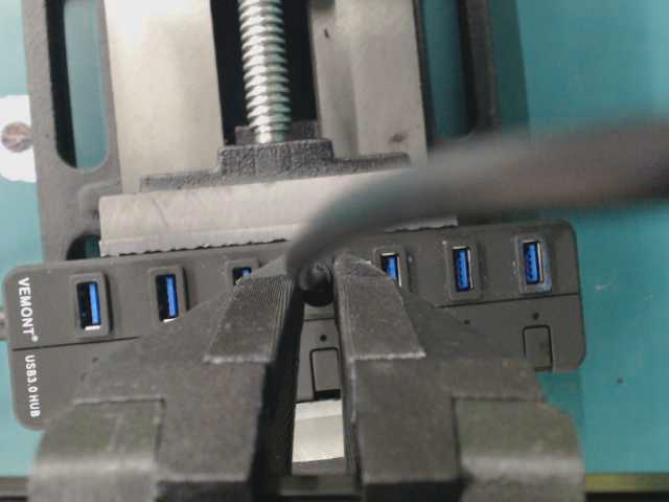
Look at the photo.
Question: Give the depth of the fixed hub seen at [63, 346] relative to the camera. Give it in cm. Leave out the unit.
Answer: 18.6

Question: what is distance between the spot at [296, 131] and the fixed hub seen at [63, 346]
Give it in cm. Leave out the unit.
Answer: 9.1

Question: The spot at [564, 354] is how far from the camera? Give it in cm. Leave out the unit.
Answer: 19.5

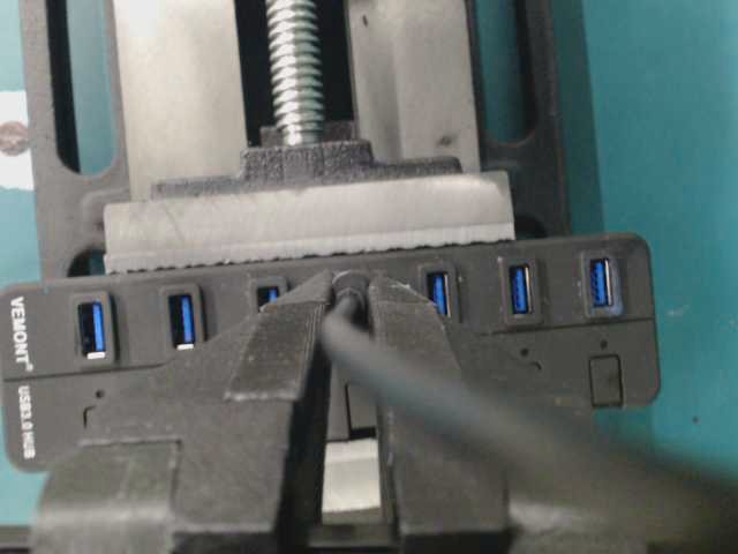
Question: Give the depth of the fixed hub seen at [554, 347] relative to the camera. Give it in cm. Leave out the unit.
Answer: 18.6

Question: what is distance between the fixed hub seen at [554, 347] and the spot at [326, 97]
Give it in cm. Leave out the unit.
Answer: 9.1

Question: The spot at [366, 208] is how far from the camera? Give it in cm. Leave out the unit.
Answer: 18.0

